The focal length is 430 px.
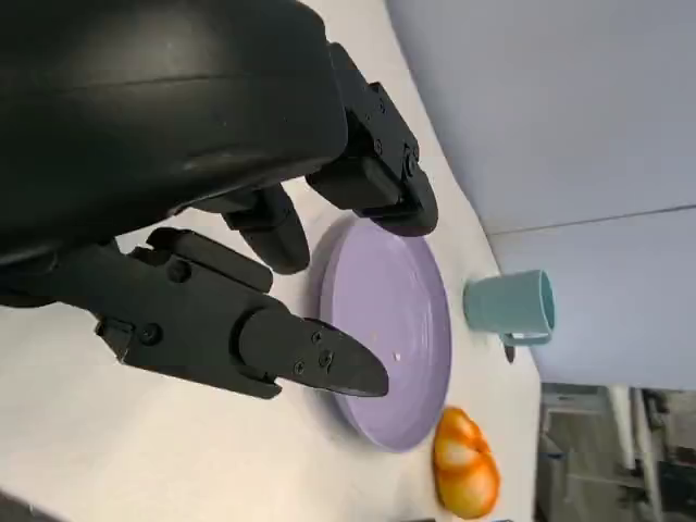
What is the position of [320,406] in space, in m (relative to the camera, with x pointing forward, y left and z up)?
(0.303, 0.024, -0.102)

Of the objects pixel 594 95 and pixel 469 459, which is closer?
pixel 469 459

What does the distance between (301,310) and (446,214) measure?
30.0cm

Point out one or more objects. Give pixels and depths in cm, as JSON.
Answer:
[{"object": "teal mug", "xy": [511, 308], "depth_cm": 51.0}, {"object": "plate", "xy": [383, 327], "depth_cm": 37.8}]

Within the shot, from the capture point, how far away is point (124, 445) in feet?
0.631

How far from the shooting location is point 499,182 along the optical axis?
0.595 m

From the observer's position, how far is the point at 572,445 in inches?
156.83

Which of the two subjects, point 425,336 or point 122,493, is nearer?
point 122,493

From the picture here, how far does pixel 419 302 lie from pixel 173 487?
0.278 m

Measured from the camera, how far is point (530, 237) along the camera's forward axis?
63.8cm

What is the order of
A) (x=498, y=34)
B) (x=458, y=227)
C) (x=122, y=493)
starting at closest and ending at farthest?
(x=122, y=493), (x=498, y=34), (x=458, y=227)

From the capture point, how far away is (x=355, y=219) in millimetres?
377

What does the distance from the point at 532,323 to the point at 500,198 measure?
200mm

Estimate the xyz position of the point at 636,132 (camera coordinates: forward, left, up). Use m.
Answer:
(0.482, -0.322, 0.149)

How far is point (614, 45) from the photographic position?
434mm

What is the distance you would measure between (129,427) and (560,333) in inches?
28.25

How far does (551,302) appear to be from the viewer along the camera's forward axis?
540 mm

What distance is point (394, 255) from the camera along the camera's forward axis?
1.328 feet
